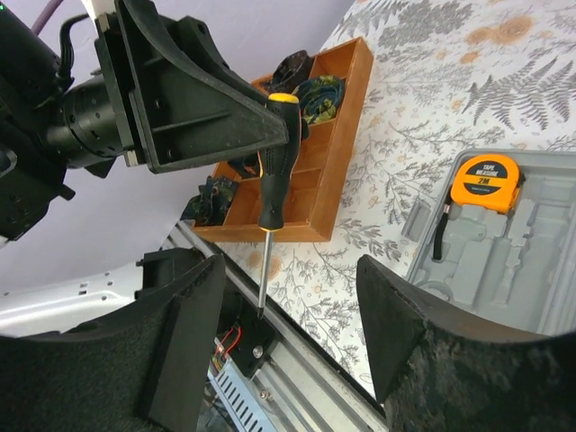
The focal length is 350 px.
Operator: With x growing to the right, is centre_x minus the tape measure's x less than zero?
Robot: yes
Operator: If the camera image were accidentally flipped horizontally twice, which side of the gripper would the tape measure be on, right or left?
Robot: right
